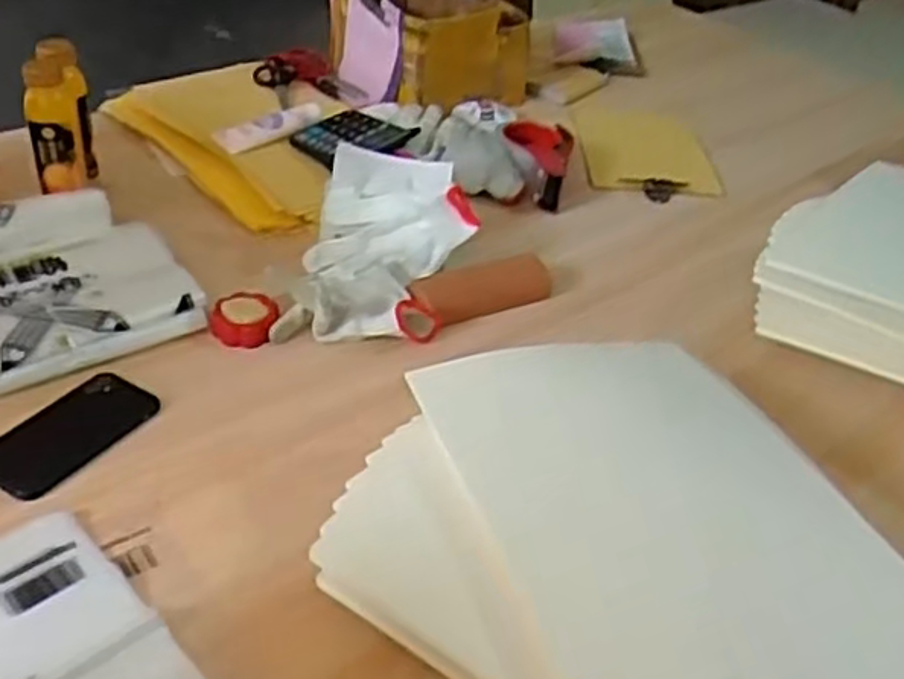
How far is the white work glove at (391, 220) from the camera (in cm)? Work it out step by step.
Edges: (319, 222), (479, 222)
Physical size ≈ 17.3 cm
Size in pixels = 479 - 319 = 160 px
Focal length ≈ 950 px
Depth = focal length × physical size / size in pixels = 950 × 17.3 / 160 = 102.7 cm
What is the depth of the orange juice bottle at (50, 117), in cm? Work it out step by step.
Edges: (41, 57), (62, 191)
Physical size ≈ 15.0 cm
Size in pixels = √((62 - 41)² + (191 - 57)²) = 136 px
Depth = focal length × physical size / size in pixels = 950 × 15.0 / 136 = 104.8 cm
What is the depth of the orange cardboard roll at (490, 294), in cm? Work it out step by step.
Edges: (423, 304), (549, 270)
Physical size ≈ 14.1 cm
Size in pixels = √((549 - 423)² + (304 - 270)²) = 131 px
Depth = focal length × physical size / size in pixels = 950 × 14.1 / 131 = 102.3 cm
